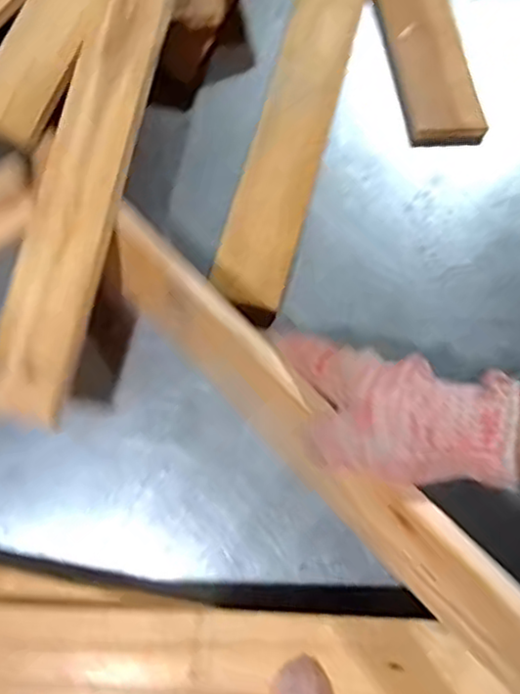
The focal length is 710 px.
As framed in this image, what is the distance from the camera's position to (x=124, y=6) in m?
0.505

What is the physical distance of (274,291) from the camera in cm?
54.3

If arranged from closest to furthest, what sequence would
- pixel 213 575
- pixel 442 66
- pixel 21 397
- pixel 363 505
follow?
pixel 363 505 → pixel 21 397 → pixel 213 575 → pixel 442 66

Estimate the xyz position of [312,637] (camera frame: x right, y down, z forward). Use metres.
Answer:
(0.031, 0.176, 0.449)

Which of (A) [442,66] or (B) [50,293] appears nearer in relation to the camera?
(B) [50,293]

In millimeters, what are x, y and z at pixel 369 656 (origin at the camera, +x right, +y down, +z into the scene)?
(66, 185, 448)

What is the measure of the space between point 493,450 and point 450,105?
12.99 inches

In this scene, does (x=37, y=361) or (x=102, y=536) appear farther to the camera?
(x=102, y=536)

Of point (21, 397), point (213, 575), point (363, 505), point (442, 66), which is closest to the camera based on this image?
point (363, 505)

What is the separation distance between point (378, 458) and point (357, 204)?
0.268 metres

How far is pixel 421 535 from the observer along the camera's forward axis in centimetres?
38.9

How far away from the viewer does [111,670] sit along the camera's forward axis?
45.4cm

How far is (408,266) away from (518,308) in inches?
3.54

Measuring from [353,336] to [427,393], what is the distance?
0.579ft

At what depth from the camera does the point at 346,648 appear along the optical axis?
0.448 m

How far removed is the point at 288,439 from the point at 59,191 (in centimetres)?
23.2

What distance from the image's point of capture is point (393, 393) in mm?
378

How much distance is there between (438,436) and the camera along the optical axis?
14.46 inches

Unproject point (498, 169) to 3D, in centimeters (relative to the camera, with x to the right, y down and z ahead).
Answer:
(20.1, -15.0, 59.9)

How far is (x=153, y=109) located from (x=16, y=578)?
1.257 feet

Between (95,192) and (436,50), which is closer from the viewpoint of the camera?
(95,192)

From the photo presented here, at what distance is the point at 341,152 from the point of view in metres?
0.574

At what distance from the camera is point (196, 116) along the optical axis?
60.4cm
